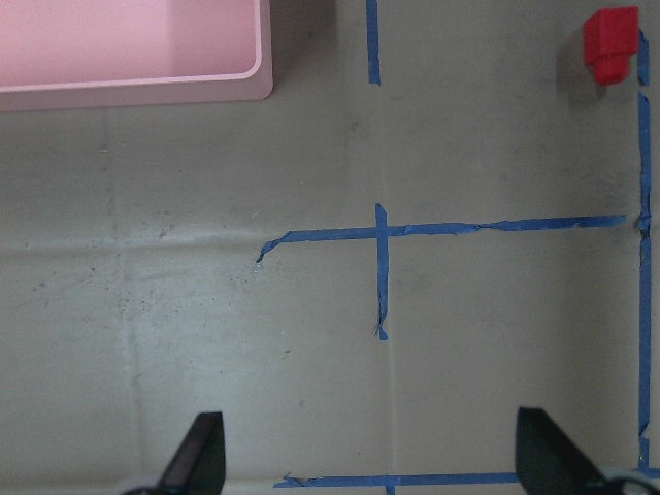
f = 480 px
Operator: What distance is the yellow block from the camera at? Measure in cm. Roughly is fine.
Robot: I don't see the yellow block anywhere in the frame.
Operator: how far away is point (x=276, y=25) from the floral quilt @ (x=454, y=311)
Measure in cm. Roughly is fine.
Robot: I can't spot any floral quilt.
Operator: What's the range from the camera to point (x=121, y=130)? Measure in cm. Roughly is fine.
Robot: 45 centimeters
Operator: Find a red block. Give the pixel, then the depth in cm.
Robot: (x=611, y=42), 39 centimeters
